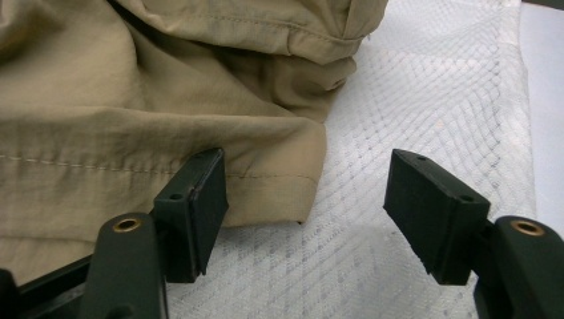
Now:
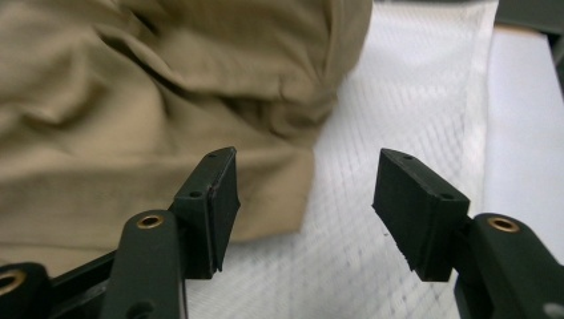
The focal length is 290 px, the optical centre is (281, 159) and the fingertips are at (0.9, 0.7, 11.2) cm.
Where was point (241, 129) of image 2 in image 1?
[237, 92]
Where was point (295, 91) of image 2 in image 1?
[307, 43]
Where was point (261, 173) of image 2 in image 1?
[260, 145]
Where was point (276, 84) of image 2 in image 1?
[282, 34]
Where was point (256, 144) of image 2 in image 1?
[254, 110]
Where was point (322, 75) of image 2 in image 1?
[343, 26]
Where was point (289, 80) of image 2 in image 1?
[300, 30]
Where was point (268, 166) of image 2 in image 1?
[269, 138]
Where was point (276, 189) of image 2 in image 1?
[278, 167]
